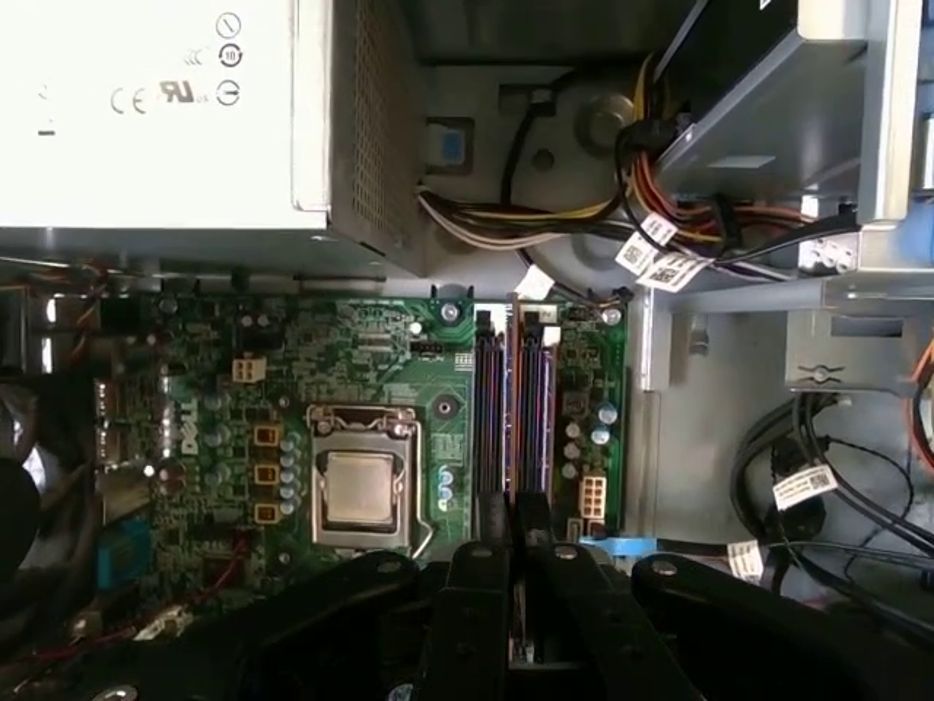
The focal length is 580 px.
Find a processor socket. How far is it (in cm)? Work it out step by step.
Pixel: (365, 446)
Edges: (311, 479), (419, 475)
Size in pixels = sqrt((419 - 311)**2 + (479 - 475)**2) = 108 px
Real size ~ 5.0 cm
Depth = focal length * real size / size in pixels = 580 * 5.0 / 108 = 26.9 cm
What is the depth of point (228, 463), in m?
0.272
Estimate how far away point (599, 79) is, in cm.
25.9
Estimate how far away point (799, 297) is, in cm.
13.5
